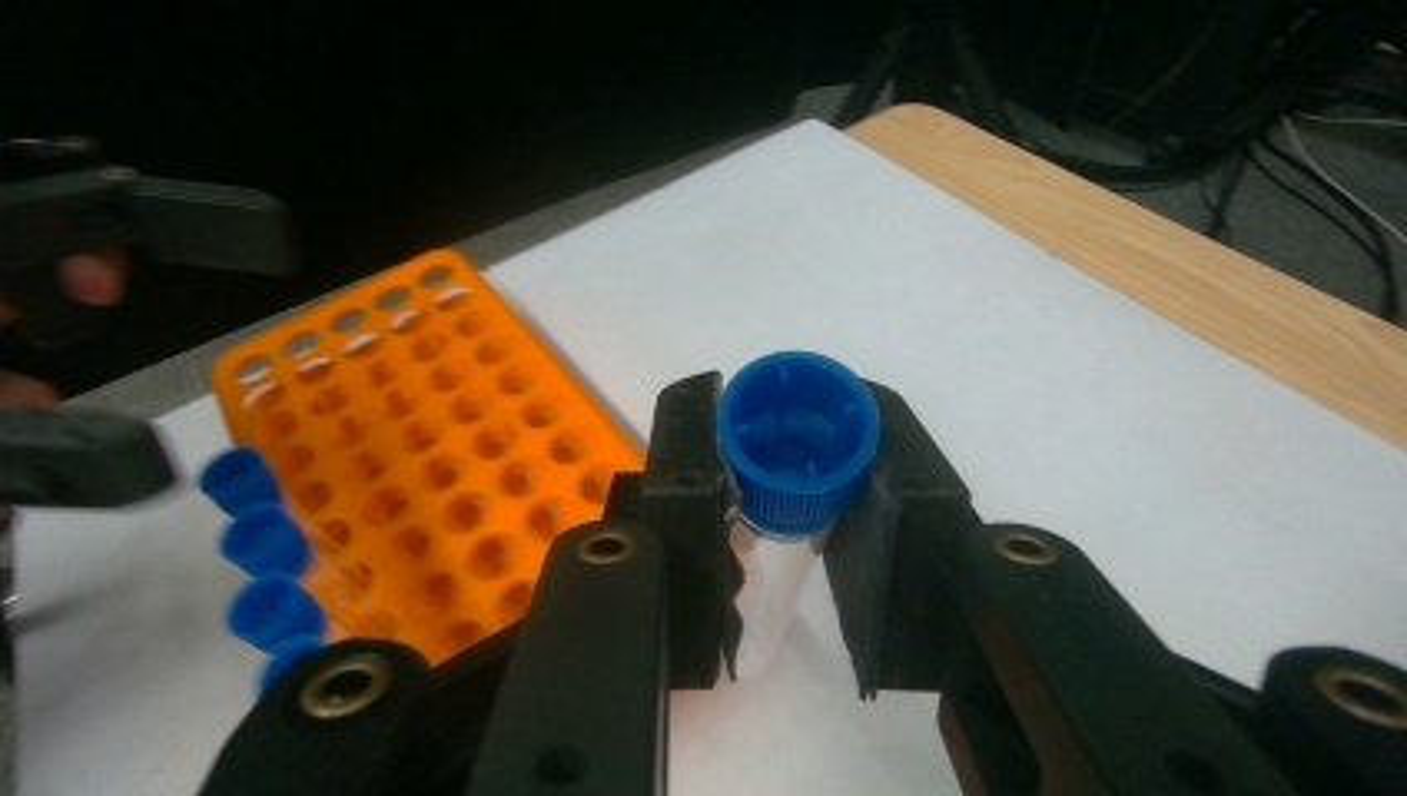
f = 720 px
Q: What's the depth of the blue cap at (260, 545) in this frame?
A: Approximately 17.2 cm.
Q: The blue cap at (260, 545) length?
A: It's about 2.1 cm long.
